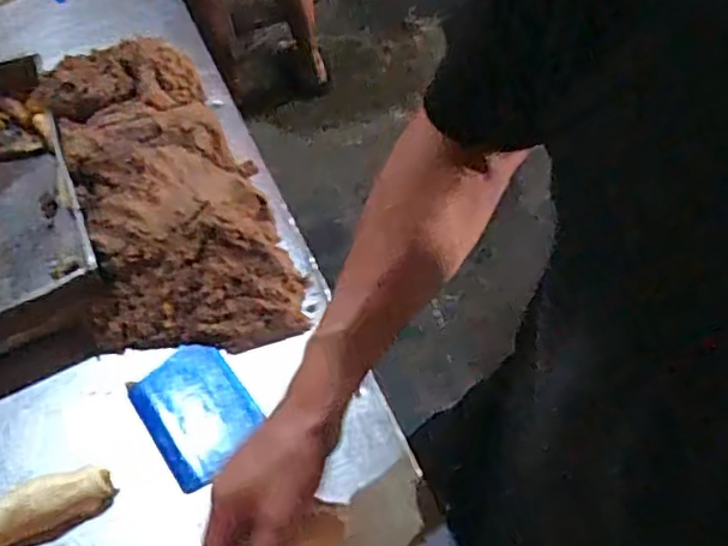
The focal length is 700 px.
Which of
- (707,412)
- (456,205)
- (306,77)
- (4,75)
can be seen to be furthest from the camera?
(306,77)

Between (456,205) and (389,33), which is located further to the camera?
(389,33)

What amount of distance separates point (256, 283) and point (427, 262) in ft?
0.67

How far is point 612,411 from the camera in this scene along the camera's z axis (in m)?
0.61

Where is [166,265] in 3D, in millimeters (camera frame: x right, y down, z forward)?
(-179, -7, 623)

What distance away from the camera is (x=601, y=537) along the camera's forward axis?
58.6cm

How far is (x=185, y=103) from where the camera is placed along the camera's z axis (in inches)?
28.85

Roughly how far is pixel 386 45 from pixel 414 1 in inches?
15.01

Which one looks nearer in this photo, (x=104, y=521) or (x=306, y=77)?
(x=104, y=521)

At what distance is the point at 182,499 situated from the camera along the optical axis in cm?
54.2

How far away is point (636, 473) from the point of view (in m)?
0.59

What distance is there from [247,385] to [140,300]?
4.96 inches

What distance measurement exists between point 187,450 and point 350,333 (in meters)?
0.20

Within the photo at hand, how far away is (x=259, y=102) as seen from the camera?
201.7cm

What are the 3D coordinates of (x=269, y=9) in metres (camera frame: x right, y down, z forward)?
(-0.311, -0.865, 2.243)

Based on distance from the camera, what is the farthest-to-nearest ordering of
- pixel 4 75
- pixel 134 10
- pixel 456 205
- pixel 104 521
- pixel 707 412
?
pixel 134 10 → pixel 4 75 → pixel 707 412 → pixel 104 521 → pixel 456 205

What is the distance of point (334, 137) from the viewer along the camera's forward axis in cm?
200.3

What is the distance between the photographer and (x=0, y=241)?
699 millimetres

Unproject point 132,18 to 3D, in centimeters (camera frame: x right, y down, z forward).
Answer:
(-32.0, -35.2, 93.8)

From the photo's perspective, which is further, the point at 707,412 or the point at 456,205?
the point at 707,412

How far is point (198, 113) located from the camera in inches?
28.52

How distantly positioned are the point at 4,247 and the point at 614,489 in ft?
2.02

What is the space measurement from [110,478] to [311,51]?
1899mm
